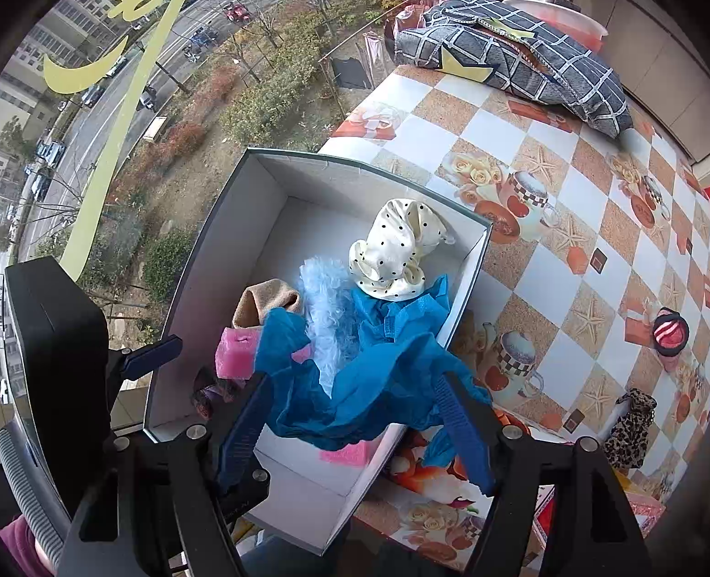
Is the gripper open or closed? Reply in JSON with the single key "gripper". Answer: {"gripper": "open"}
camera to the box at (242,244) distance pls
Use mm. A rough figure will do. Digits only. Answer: 259
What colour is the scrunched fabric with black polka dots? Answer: Cream or off-white
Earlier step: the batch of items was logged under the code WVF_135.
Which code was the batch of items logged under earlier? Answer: WVF_135
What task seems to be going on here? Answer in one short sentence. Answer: Small fabric items such as hair scrunchies seem to be being sorted into or out of a box.
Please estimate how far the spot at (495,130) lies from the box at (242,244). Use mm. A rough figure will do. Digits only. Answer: 312
